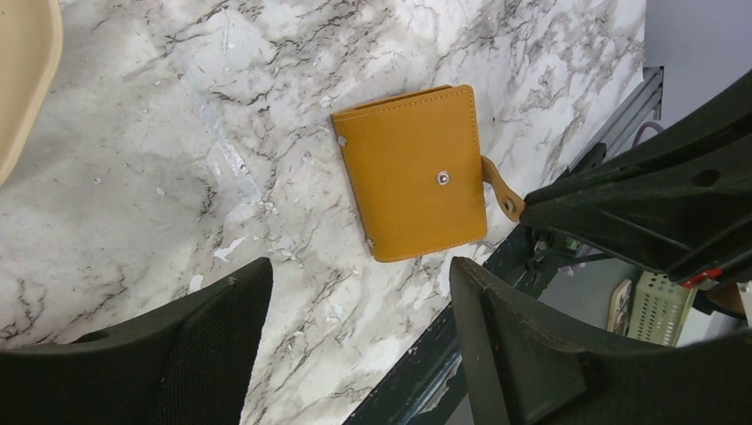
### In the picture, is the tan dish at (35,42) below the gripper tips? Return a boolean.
false

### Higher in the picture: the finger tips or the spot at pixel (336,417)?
the finger tips

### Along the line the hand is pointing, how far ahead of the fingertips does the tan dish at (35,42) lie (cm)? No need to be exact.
4 cm

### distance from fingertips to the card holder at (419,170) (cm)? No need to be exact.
10 cm

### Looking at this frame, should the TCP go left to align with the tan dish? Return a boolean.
true

